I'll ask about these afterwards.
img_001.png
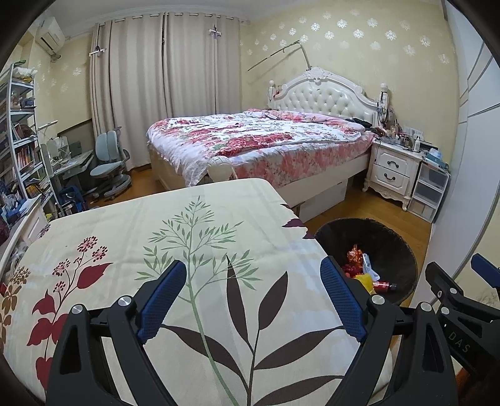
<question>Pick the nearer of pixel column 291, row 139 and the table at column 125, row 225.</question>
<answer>the table at column 125, row 225</answer>
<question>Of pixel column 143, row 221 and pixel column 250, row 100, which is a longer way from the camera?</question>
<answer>pixel column 250, row 100</answer>
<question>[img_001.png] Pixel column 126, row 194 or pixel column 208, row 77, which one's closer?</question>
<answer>pixel column 126, row 194</answer>
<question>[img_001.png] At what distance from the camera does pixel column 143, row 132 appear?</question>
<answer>231 centimetres</answer>
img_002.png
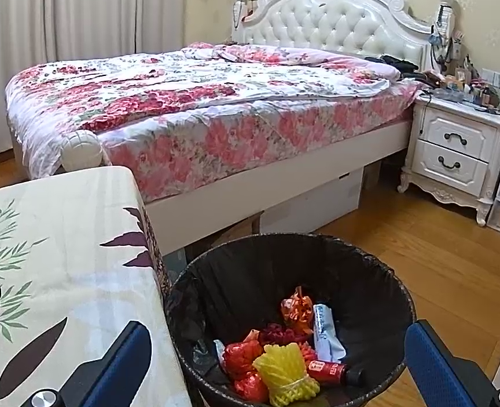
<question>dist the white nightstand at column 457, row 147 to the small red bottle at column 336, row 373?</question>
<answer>159 centimetres</answer>
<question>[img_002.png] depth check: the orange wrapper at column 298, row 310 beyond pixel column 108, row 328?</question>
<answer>yes</answer>
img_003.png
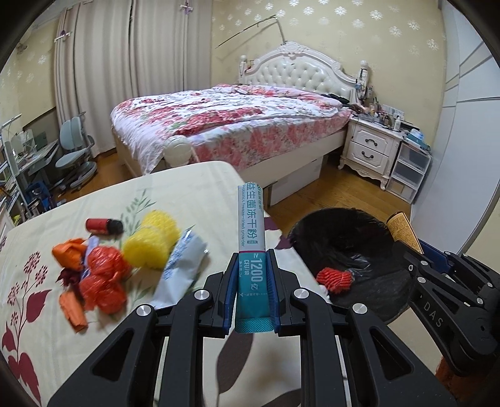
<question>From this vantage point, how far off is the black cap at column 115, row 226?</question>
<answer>22 centimetres</answer>
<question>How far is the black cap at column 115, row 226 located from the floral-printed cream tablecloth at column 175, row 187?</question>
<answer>13 centimetres</answer>
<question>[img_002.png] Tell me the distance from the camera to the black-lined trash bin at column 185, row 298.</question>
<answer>39 centimetres</answer>
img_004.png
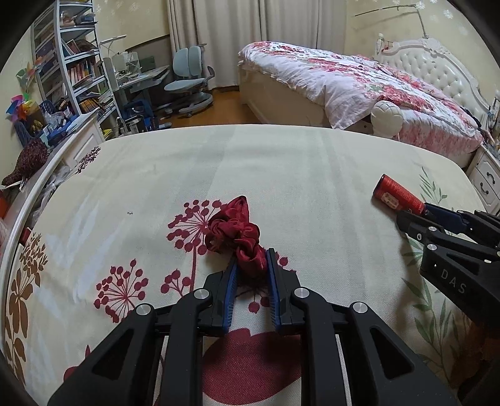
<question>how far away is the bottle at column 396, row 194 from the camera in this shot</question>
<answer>13 centimetres</answer>
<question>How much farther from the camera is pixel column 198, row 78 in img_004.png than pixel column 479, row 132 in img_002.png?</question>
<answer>34 centimetres</answer>
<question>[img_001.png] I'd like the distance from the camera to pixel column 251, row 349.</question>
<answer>16 centimetres</answer>
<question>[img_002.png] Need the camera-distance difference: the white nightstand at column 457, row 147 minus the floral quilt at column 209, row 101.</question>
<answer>58 centimetres</answer>
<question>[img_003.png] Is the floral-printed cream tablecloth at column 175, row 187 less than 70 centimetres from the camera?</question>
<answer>yes</answer>
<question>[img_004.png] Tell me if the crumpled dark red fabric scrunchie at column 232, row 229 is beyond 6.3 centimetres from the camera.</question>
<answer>yes</answer>
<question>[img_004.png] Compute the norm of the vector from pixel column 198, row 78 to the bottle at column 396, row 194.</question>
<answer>234 centimetres</answer>
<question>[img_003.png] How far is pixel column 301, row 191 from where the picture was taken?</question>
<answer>144 centimetres</answer>
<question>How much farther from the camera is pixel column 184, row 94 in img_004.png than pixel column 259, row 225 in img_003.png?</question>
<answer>186 centimetres</answer>
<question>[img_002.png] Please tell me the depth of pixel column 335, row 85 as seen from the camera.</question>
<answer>134 centimetres</answer>
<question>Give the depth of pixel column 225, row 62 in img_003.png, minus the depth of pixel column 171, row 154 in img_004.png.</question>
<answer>232 centimetres</answer>
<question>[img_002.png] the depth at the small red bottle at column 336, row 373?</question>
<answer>33 centimetres</answer>
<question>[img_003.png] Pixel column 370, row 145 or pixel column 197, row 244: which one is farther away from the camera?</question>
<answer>pixel column 370, row 145</answer>
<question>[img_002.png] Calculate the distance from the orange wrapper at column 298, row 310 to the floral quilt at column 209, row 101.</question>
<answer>68 centimetres</answer>
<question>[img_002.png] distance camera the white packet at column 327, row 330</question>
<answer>44 centimetres</answer>
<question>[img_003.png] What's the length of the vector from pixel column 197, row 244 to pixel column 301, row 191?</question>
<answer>133 centimetres</answer>
